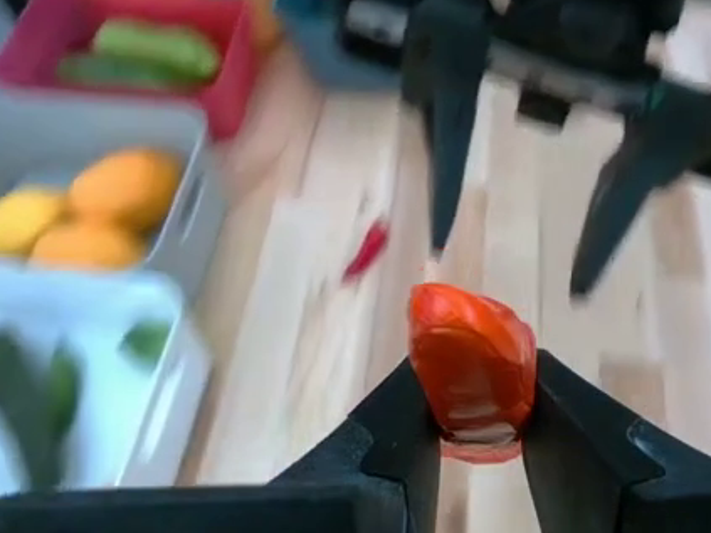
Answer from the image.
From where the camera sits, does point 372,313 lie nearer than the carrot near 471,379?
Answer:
Nope.
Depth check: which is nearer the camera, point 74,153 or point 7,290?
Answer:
Point 7,290.
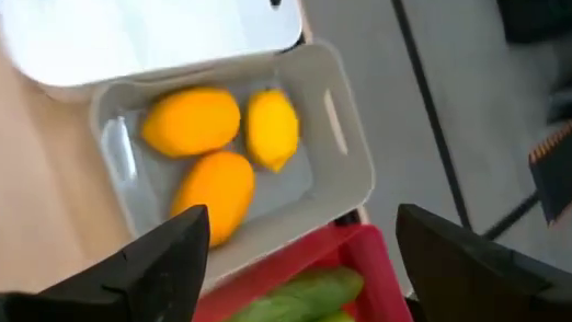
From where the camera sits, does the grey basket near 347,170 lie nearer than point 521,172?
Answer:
Yep.
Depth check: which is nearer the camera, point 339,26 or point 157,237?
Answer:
Point 157,237.
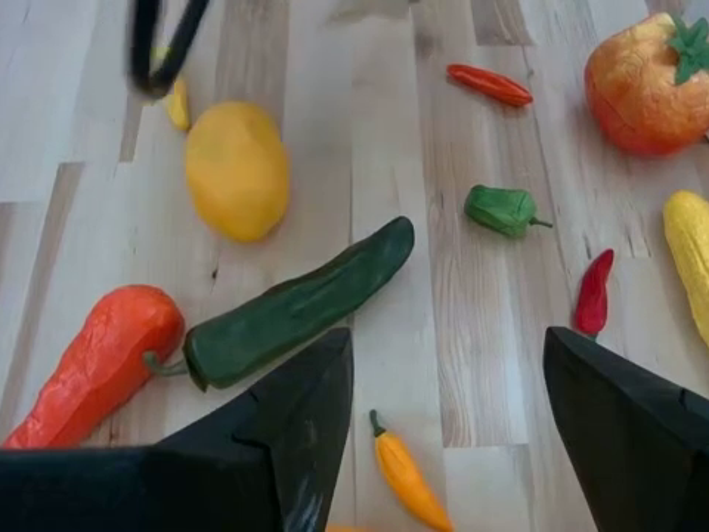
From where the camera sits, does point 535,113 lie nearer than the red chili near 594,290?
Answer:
Nope.
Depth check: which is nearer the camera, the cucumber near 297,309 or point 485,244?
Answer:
The cucumber near 297,309.
